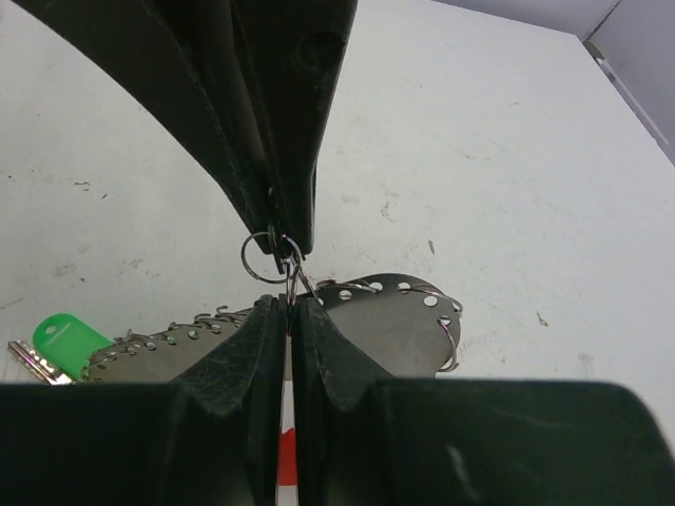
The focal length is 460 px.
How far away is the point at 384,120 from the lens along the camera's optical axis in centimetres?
40.8

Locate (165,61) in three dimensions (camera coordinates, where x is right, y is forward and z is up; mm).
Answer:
(-30, 77, 33)

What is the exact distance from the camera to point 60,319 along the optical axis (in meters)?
0.217

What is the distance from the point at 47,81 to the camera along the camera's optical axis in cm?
30.3

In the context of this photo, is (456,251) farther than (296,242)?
Yes

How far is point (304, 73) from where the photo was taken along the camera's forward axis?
0.082 metres

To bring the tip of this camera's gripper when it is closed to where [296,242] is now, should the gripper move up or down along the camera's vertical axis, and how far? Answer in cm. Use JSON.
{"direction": "up", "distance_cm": 2.1}

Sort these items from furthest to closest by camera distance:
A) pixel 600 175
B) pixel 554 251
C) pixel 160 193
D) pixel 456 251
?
pixel 600 175
pixel 554 251
pixel 456 251
pixel 160 193

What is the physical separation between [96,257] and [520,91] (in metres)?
0.474

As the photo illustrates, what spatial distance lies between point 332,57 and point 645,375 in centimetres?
35.9

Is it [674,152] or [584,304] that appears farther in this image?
[674,152]

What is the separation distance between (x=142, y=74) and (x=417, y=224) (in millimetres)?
285

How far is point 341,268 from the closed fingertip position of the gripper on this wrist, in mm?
153

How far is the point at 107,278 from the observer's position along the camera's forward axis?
23.9cm

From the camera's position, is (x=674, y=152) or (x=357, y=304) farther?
(x=674, y=152)

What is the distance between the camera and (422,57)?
1.630 ft

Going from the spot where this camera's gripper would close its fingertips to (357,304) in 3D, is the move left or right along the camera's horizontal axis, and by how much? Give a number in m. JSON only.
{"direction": "right", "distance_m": 0.022}

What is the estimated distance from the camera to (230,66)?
0.087 m

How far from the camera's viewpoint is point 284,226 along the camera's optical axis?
128 mm

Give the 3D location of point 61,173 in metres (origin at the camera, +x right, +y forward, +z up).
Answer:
(-0.169, 0.266, 0.049)

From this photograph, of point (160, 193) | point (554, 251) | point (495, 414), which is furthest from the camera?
point (554, 251)

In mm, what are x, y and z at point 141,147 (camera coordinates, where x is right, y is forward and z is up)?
(-133, 299, 72)

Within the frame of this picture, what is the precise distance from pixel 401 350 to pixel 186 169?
0.213 metres

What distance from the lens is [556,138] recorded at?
49.0 cm

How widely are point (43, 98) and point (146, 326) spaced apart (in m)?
0.186

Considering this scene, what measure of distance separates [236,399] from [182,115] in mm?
57

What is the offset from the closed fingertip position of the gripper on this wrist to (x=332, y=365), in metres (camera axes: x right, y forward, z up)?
(0.015, -0.061, -0.004)
